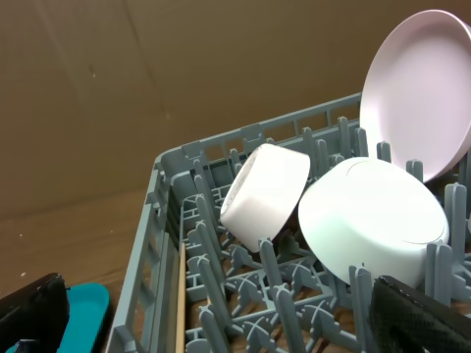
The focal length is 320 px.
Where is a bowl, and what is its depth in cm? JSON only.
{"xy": [378, 226], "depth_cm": 23.4}
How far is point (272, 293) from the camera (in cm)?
28.8
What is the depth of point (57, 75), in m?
0.583
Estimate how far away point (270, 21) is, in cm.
53.2
